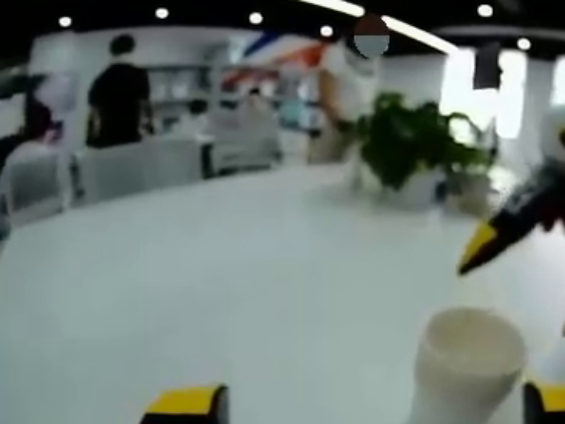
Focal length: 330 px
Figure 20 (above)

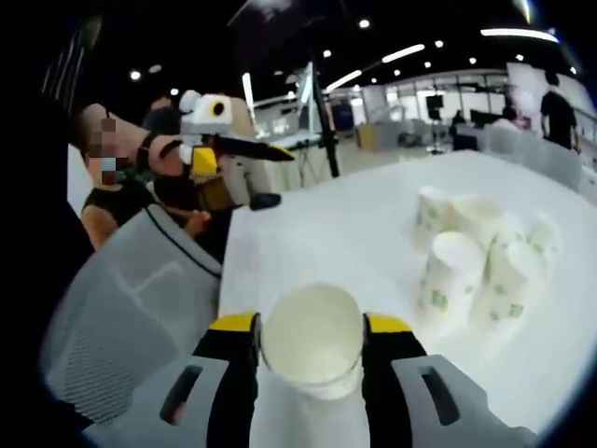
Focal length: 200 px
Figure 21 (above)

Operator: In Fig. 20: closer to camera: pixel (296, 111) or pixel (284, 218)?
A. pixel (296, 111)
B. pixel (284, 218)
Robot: B. pixel (284, 218)
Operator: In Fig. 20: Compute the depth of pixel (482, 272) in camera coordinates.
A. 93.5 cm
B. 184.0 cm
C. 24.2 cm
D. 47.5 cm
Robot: D. 47.5 cm
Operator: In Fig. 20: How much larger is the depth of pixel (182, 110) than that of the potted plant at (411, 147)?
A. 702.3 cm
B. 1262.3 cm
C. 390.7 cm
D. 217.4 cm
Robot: C. 390.7 cm
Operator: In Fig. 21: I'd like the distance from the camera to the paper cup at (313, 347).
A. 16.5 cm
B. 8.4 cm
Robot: B. 8.4 cm
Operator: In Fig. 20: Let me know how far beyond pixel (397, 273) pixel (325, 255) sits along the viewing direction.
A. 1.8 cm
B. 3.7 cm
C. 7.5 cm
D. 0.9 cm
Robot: C. 7.5 cm
